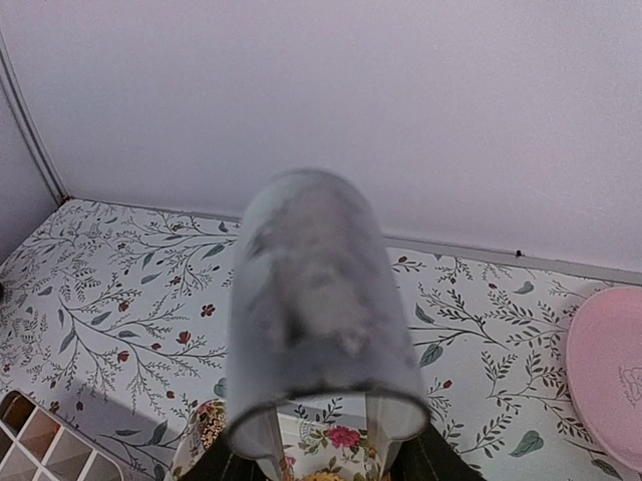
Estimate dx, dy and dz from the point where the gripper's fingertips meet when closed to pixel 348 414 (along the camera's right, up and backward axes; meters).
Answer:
(0.020, -0.088, -0.155)

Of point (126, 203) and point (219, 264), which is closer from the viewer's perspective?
point (219, 264)

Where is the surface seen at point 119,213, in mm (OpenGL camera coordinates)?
(-348, 43, -516)

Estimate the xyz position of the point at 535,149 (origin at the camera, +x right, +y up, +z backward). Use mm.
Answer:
(215, 90, -292)

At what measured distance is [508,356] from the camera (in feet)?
0.867

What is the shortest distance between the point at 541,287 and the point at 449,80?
9.20 inches

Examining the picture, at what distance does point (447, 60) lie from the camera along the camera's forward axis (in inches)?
10.59

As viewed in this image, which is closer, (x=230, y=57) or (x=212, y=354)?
(x=212, y=354)

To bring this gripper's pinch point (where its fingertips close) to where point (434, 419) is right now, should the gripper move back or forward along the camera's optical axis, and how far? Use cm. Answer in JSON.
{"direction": "forward", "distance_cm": 14.1}

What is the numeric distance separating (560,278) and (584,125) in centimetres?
16.8

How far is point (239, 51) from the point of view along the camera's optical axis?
0.324 m

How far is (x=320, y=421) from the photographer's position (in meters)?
0.246

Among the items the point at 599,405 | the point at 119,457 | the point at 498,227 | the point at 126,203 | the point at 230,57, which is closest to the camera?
the point at 599,405

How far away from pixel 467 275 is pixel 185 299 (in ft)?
1.021

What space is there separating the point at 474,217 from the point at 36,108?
0.787m

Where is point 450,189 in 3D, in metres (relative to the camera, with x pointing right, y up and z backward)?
(0.141, 0.054, -0.355)

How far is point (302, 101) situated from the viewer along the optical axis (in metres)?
0.344

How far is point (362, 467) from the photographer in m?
0.211

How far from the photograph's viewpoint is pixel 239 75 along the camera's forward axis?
0.343 m

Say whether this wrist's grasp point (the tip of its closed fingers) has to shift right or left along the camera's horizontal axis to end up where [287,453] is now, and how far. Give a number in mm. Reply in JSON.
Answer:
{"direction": "left", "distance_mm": 28}

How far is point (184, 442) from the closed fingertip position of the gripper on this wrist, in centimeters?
19.9

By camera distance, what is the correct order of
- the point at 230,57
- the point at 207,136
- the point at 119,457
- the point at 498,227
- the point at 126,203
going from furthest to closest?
the point at 126,203
the point at 207,136
the point at 498,227
the point at 230,57
the point at 119,457

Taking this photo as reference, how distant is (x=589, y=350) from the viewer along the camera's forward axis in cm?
23.9

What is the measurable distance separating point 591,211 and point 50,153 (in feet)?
3.059

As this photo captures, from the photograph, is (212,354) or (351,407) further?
(212,354)

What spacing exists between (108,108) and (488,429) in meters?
0.613

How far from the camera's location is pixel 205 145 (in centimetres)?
42.2
